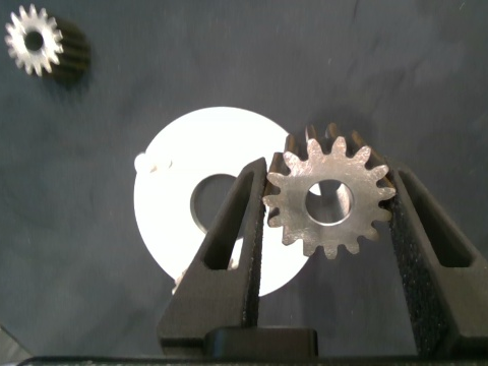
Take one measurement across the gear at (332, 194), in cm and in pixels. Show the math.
Real size ~ 3.9 cm
Edges: (272, 162), (378, 220)
Size in the image = sqrt((378 - 272)**2 + (220 - 162)**2) = 121 px
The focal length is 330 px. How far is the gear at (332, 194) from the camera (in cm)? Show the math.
Depth = focal length * real size / size in the image = 330 * 3.9 / 121 = 10.6 cm
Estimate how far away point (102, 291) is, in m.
0.270
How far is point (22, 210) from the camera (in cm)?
27.0
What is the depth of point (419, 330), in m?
0.083
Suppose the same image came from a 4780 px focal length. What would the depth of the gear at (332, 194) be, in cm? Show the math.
Depth = focal length * real size / size in the image = 4780 * 3.9 / 121 = 154.1 cm
